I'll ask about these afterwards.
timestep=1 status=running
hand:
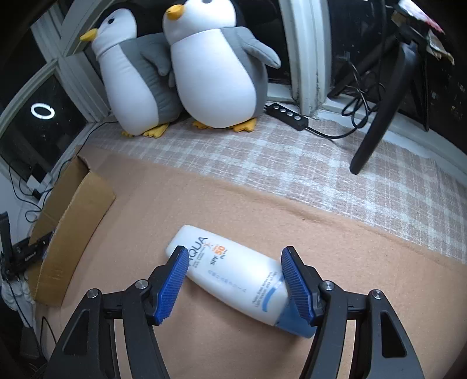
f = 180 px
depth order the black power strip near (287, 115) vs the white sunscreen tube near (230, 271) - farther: The black power strip
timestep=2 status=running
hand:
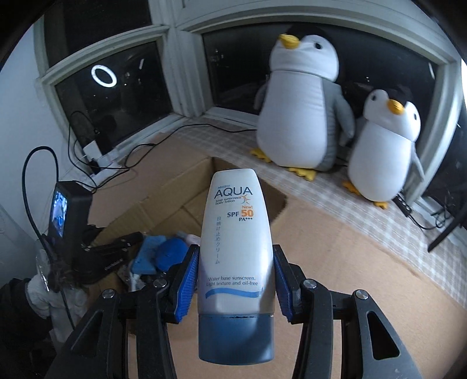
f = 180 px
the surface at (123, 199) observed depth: 35.5 centimetres
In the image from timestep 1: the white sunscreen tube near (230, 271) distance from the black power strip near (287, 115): 21.2 centimetres
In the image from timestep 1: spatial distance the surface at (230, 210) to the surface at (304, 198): 7.5 centimetres
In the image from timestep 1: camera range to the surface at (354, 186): 16.0 centimetres
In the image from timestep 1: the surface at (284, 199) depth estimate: 17.2 centimetres
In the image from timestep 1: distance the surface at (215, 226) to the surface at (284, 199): 7.2 centimetres
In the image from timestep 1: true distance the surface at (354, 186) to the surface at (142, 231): 24.7 centimetres
